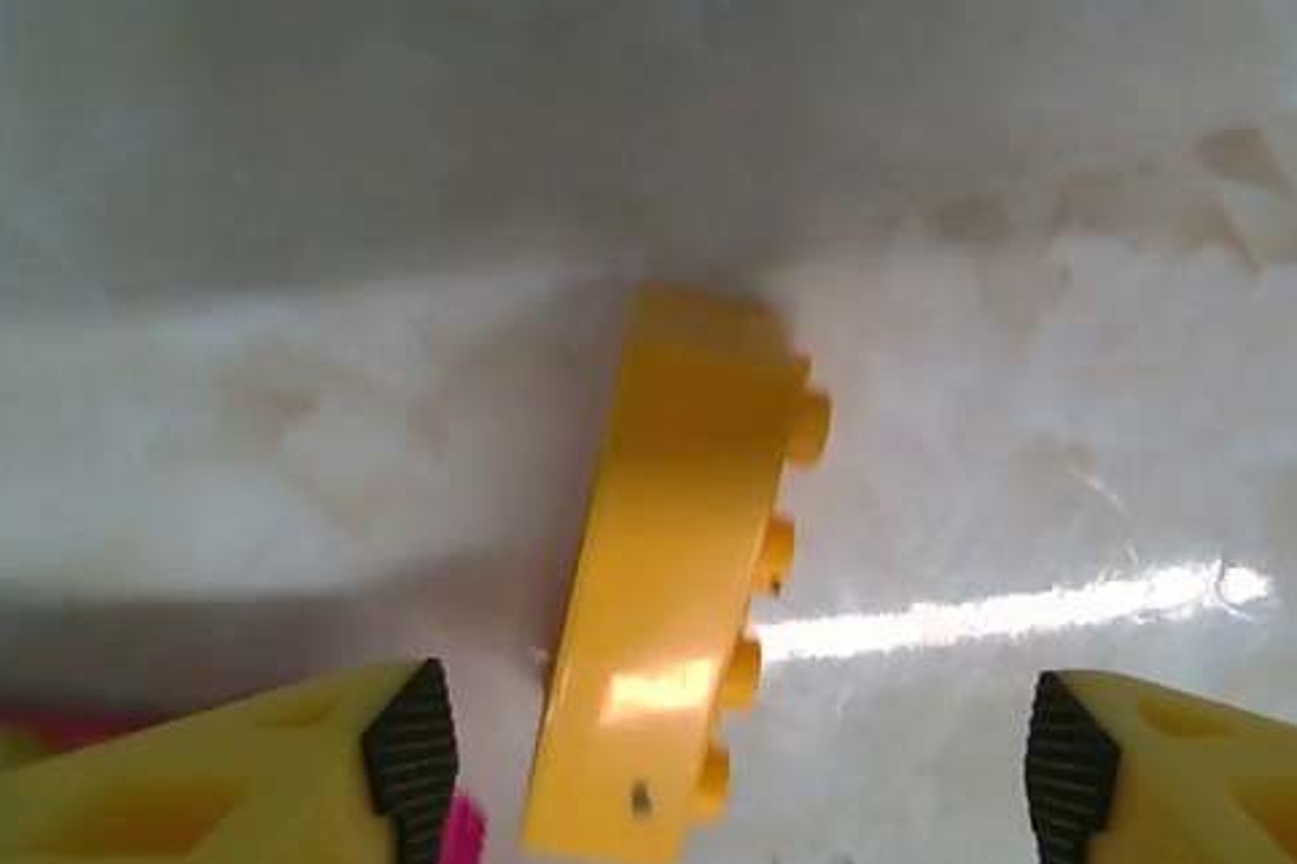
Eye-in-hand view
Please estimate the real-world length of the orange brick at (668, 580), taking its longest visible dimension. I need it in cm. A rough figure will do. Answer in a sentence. I make the orange brick at (668, 580) about 7 centimeters.
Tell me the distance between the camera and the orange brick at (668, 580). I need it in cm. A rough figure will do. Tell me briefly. Depth: 11 centimeters.
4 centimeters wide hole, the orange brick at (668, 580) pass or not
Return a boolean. True
